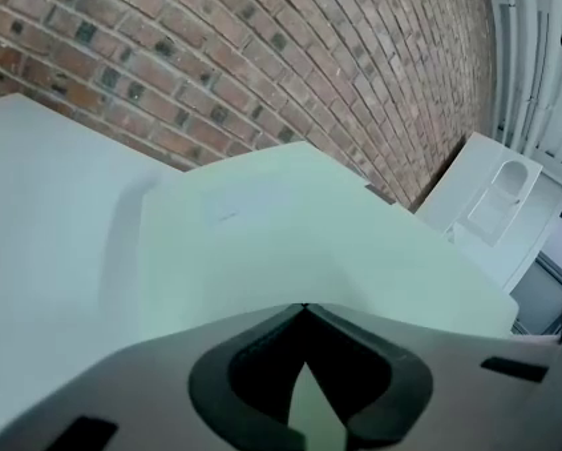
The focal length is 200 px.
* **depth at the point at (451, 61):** 22.7 inches.
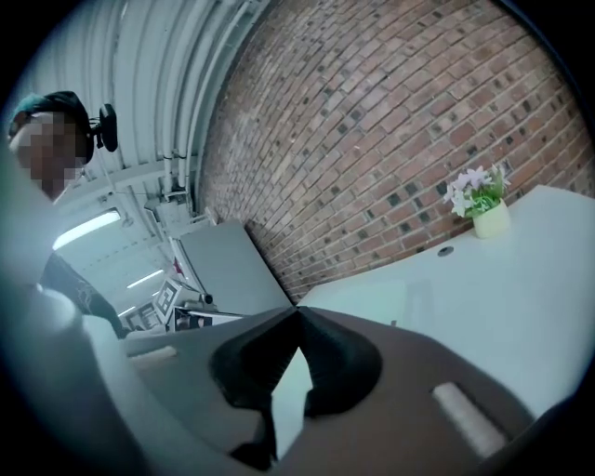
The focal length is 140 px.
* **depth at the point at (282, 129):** 25.4 inches.
